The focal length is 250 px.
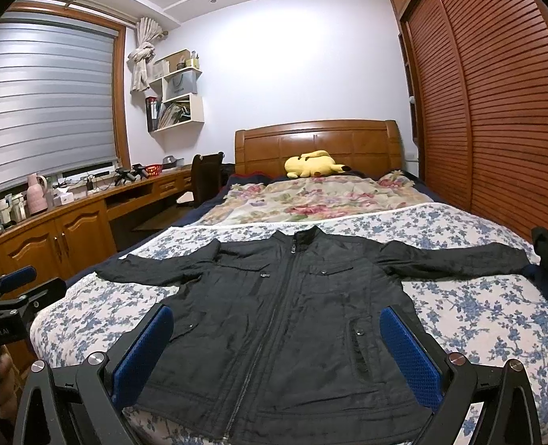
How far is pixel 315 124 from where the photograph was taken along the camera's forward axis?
1954 millimetres

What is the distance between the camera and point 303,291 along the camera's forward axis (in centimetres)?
51.2

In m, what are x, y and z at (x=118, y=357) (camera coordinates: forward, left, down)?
(0.066, 0.057, 0.048)

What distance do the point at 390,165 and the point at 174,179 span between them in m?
1.80

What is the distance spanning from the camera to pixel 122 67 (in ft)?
5.06

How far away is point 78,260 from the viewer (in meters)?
1.01

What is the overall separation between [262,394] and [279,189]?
1.51 m

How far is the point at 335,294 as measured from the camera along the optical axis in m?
0.48

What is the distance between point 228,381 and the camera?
0.27m

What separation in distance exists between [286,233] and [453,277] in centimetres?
58.6

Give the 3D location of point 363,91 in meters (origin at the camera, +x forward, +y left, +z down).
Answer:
(1.811, -0.756, -1.147)

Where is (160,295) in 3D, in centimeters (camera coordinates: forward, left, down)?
(54.8, 28.3, 17.7)

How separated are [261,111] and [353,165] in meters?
0.94

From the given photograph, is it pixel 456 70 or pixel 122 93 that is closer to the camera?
pixel 456 70

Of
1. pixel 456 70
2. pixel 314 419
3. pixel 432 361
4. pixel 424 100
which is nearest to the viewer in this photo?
pixel 432 361

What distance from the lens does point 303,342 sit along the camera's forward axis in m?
0.35

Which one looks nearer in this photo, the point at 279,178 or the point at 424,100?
the point at 424,100

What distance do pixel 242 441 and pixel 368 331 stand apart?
0.848 ft

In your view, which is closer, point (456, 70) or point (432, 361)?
point (432, 361)

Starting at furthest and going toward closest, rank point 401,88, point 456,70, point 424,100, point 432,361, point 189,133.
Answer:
point 189,133, point 401,88, point 424,100, point 456,70, point 432,361

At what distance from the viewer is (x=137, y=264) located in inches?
27.95

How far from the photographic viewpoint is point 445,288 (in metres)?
0.43

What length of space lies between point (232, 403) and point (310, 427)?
98 millimetres
